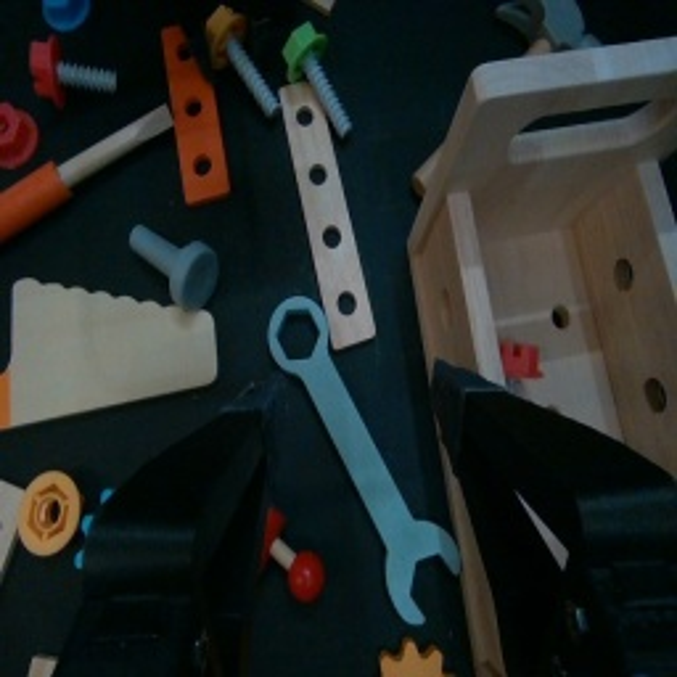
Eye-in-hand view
Quick check: how far is the toolbox near <569, 226> from point <62, 469>? Use a full sentence.
Point <62, 469> lies at a distance from the toolbox near <569, 226> of about 339 mm.
Hey, which is nearer the camera, point <300, 173> or point <62, 469>? Use a full sentence.
Of the two, point <300, 173> and point <62, 469>, the one nearest the camera is point <62, 469>.
Let me know the depth of the toolbox near <569, 226>. Use a full sentence.
The depth of the toolbox near <569, 226> is 274 mm.
I want to know how far point <263, 300> is from the camera. Use a full sentence.
From where the picture was taken, point <263, 300> is about 271 mm away.
